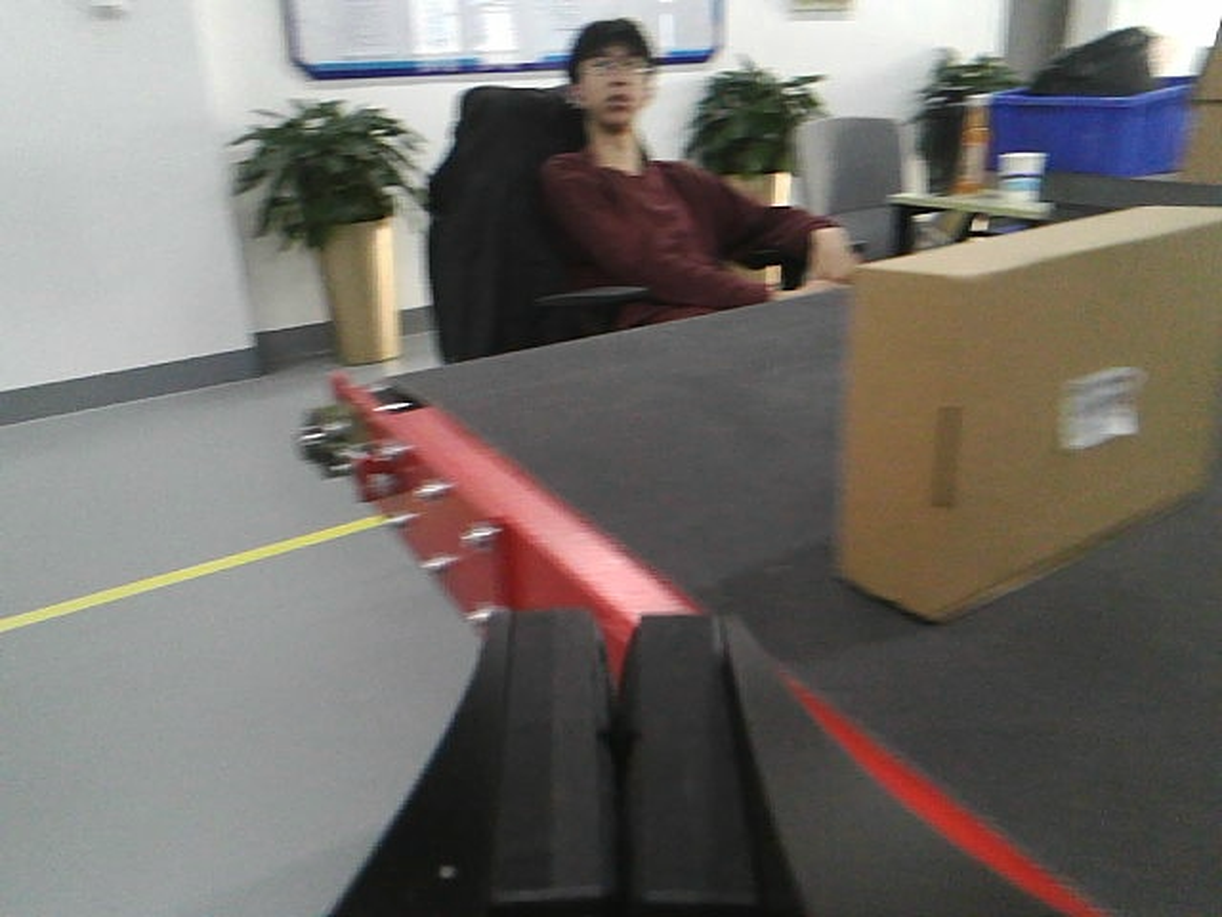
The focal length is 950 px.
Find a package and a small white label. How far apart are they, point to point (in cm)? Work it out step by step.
Package: pixel (1032, 402), depth ~ 45.9 cm
Small white label: pixel (1104, 405), depth ~ 50.6 cm
Gap across the image ~ 5.9 cm
Depth gap = 50.6 - 45.9 = 4.7 cm
Straight-line distance = sqrt(gap across the image**2 + depth gap**2) = sqrt(5.9**2 + 4.7**2) = 7.5 cm
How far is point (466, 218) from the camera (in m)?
1.883
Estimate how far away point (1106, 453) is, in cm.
52.2
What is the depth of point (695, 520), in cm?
61.3
